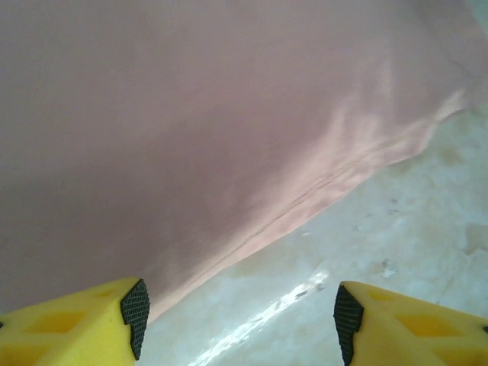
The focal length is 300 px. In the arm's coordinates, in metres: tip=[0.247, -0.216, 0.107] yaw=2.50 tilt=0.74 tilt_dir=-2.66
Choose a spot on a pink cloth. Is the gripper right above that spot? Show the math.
Pink cloth: at (178, 133)
Spot straight below the gripper: (182, 271)
Error right in the picture ≈ -0.008 m
Error up in the picture ≈ 0.085 m
Picture right, in the arm's axes = (cos(yaw), sin(yaw)) = (cos(2.50), sin(2.50)) = (-0.801, 0.598)
Picture up, in the arm's axes = (-sin(yaw), cos(yaw)) = (-0.598, -0.801)
Move = error right × picture right + error up × picture up = -0.008 × (-0.801, 0.598) + 0.085 × (-0.598, -0.801) = (-0.044, -0.073) m
Goal = tip + move = (0.247, -0.216) + (-0.044, -0.073) = (0.203, -0.289) m
Distance to move = √((-0.044)² + (-0.073)²) = 0.085 m
Lined up (within 0.02 m)? 0.085 ≥ 0.02, so no
